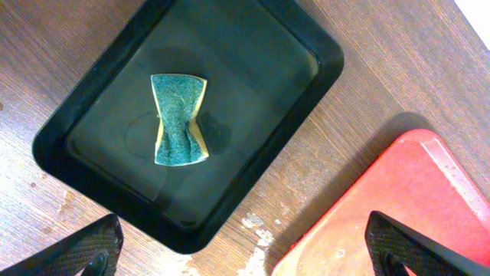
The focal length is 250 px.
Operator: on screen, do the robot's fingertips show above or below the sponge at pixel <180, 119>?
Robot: below
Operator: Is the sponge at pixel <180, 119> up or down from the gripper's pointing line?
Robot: down
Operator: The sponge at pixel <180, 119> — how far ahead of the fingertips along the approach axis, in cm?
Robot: 16.3
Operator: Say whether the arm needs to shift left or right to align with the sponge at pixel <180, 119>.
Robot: left
